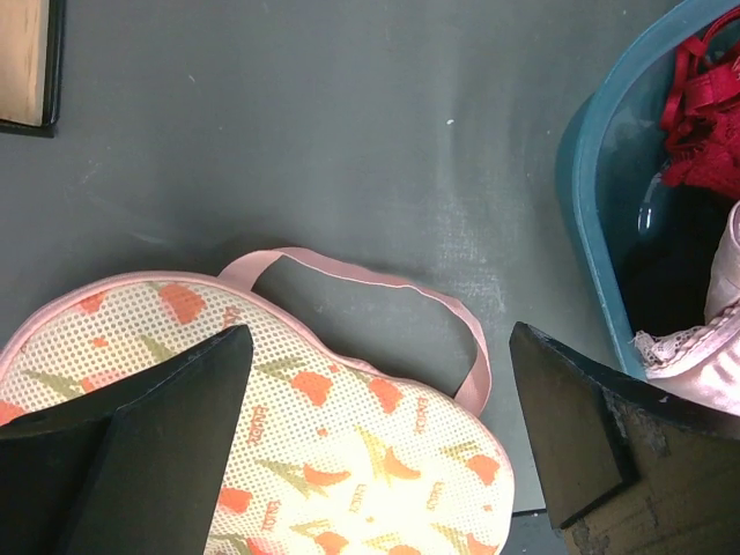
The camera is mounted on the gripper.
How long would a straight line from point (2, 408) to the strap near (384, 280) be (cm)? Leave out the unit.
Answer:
21
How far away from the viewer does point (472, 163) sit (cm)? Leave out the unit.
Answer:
27
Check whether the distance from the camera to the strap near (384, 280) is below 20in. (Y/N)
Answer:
Y
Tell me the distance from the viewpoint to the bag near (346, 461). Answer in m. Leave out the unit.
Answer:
0.26
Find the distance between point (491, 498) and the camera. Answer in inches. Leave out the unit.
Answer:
11
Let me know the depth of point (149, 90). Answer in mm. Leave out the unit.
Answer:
235
